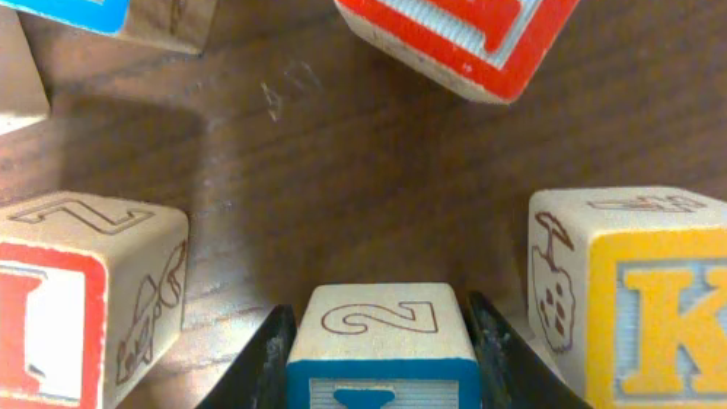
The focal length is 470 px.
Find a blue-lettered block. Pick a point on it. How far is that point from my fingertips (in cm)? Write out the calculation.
Where the fingertips would meet: at (366, 342), depth ≈ 9.5 cm
Blue-lettered block: at (380, 367), depth ≈ 7.0 cm
Ahead = object depth − fingertip depth = 7.0 − 9.5 = -2.5 cm
Right of the fingertips ≈ 0.2 cm
Down from the fingertips ≈ -0.5 cm
Straight-line distance = √(ahead² + right² + down²) = √((-2.5)² + 0.2² + (-0.5)²) = 2.6 cm
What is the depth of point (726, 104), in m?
0.094
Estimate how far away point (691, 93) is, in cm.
9.4
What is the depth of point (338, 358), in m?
0.070
